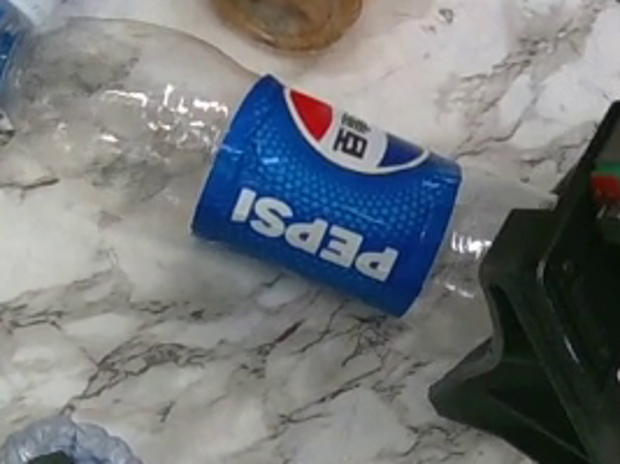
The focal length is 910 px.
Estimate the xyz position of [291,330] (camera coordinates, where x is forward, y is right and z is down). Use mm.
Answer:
(326, -6, 36)

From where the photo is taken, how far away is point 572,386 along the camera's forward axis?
214mm

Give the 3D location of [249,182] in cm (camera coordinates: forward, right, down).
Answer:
(28.9, -1.8, -1.5)

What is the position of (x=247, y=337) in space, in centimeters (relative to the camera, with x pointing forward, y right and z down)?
(32.1, -2.2, 3.7)

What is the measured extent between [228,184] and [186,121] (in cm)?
6.5

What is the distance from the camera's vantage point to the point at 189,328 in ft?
1.038

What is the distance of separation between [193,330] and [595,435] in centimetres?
14.8

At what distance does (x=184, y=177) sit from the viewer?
0.338 m

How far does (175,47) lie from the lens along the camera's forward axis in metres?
0.359

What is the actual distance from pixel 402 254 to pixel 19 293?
126mm

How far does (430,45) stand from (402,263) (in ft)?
0.440

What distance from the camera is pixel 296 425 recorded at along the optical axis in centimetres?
31.3

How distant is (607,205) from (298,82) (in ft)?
0.595

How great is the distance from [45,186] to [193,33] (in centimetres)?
8.5

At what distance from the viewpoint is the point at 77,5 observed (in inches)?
13.92

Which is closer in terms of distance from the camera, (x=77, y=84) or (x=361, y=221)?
(x=361, y=221)

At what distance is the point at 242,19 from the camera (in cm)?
35.8

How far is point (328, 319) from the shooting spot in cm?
33.2

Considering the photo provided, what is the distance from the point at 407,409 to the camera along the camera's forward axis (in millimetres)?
326
